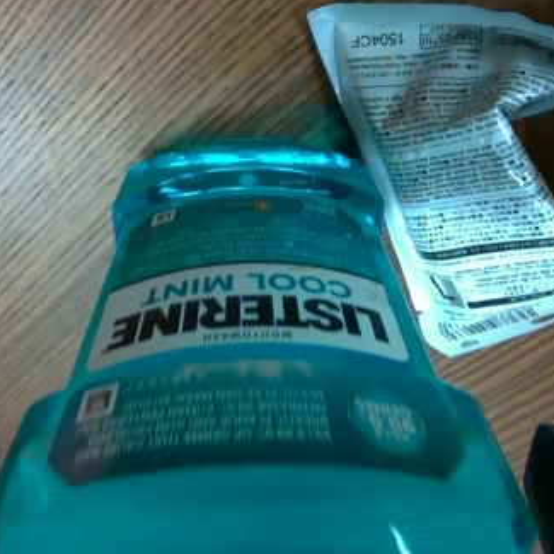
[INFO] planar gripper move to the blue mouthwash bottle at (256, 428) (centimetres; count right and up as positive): [0.0, 1.7]
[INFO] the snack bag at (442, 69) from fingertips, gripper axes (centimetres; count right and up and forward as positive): [4.7, 5.3, 7.9]
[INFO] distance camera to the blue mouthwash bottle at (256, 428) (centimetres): 7.5
